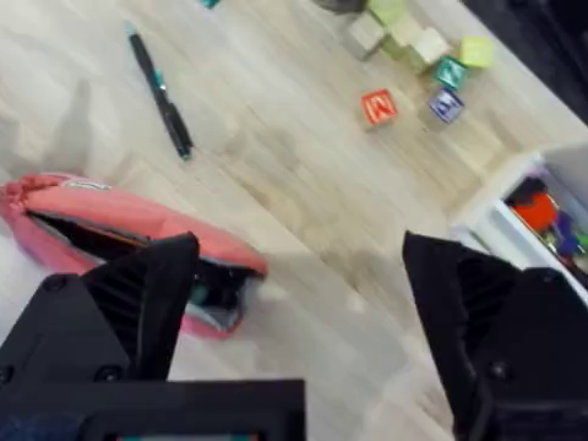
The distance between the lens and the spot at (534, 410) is 99 mm.
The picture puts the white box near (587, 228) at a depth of 462 mm.
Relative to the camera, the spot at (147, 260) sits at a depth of 160 mm.
